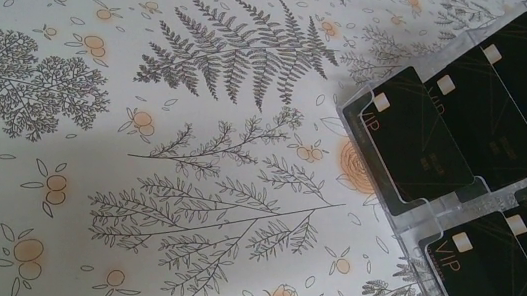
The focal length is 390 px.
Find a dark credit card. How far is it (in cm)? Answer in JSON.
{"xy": [499, 145], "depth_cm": 23.1}
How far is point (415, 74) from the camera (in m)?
0.249
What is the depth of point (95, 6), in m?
0.249
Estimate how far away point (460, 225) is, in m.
0.237
